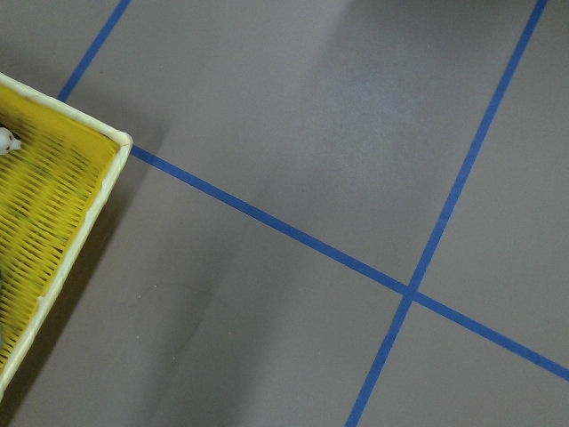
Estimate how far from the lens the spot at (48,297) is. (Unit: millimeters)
approx. 321 millimetres
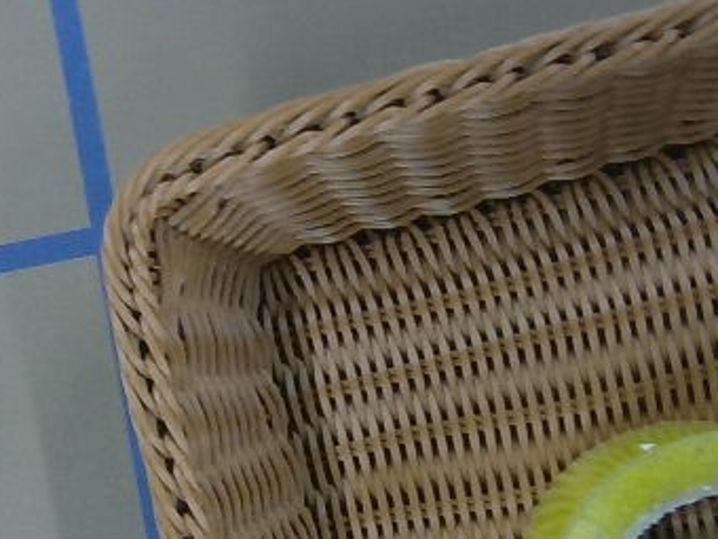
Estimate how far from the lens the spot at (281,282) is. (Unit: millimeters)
approx. 331 millimetres
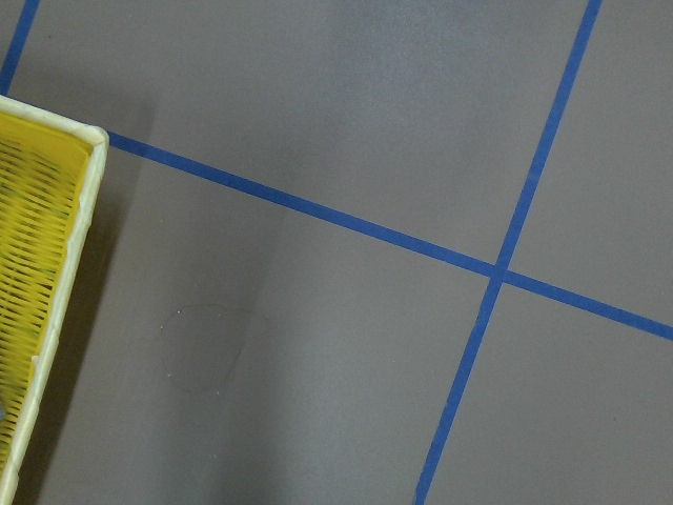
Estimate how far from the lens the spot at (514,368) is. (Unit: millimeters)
approx. 380 millimetres
